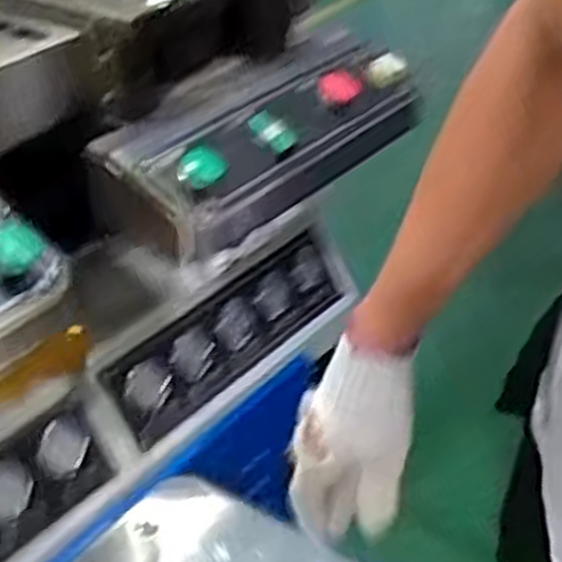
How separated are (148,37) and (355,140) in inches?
9.98

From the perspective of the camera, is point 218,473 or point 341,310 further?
point 341,310

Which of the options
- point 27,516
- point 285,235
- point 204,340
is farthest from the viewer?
point 285,235

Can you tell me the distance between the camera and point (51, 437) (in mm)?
912

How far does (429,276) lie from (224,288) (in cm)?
56.8

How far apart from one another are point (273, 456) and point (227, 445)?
0.090 m

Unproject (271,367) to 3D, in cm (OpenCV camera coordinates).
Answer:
(-1.2, 11.2, 115.2)

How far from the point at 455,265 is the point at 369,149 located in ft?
1.609

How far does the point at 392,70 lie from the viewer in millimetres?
1111

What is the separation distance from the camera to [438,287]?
0.586m

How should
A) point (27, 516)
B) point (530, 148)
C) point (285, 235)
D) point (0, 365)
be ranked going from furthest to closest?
point (285, 235)
point (27, 516)
point (0, 365)
point (530, 148)

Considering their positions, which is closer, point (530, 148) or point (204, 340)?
point (530, 148)

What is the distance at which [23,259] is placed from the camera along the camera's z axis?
0.702m

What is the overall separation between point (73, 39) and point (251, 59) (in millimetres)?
243

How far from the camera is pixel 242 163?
90.3cm

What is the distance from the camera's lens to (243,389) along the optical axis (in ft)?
3.654

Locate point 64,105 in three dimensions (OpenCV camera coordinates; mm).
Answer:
(-222, -179, 909)

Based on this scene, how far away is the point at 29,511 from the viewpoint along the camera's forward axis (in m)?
0.877

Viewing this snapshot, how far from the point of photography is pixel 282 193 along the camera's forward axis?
930mm

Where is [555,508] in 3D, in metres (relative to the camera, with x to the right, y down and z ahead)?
(0.193, 0.161, 0.639)

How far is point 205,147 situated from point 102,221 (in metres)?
0.246

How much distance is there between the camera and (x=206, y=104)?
0.984 metres
